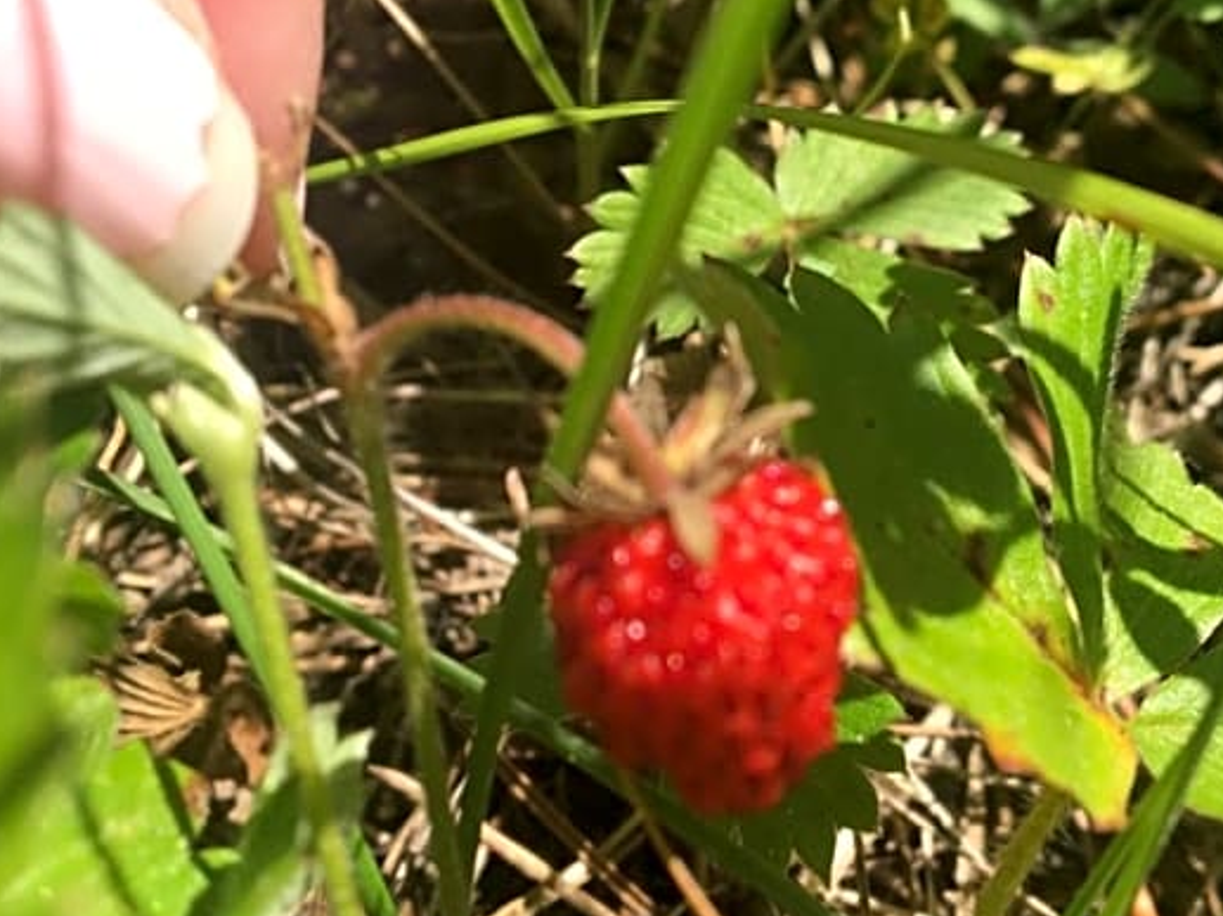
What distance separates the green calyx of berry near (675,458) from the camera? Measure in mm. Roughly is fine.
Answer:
123 mm
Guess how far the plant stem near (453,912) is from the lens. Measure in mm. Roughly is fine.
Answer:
133 mm
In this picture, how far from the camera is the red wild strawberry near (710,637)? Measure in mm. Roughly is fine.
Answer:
120 mm
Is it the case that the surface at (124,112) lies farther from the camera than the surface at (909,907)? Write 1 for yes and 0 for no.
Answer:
0
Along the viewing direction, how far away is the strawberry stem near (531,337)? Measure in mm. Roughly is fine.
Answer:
123 mm
